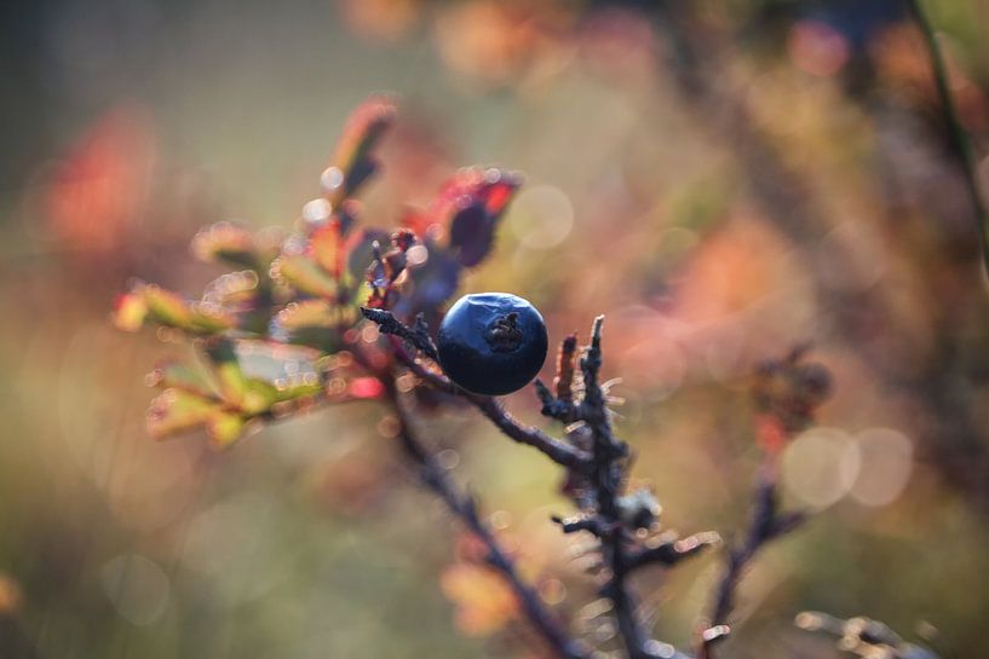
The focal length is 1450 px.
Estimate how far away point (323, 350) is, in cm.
12.6
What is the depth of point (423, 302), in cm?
12.5
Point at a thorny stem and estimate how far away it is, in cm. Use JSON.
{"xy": [609, 499], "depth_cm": 11.2}
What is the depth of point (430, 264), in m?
0.13
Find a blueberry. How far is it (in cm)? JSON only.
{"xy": [492, 342], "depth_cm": 10.5}
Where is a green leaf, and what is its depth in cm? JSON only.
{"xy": [178, 412], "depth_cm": 13.0}
